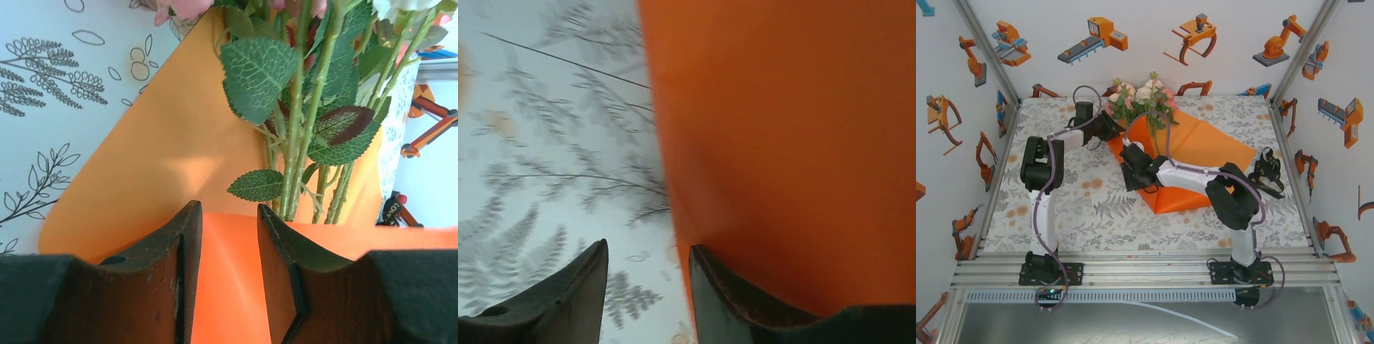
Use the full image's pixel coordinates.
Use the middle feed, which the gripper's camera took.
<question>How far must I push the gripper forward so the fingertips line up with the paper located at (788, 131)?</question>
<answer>Approx. 2.9 cm.</answer>
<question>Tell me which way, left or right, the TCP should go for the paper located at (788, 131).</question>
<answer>Right.</answer>
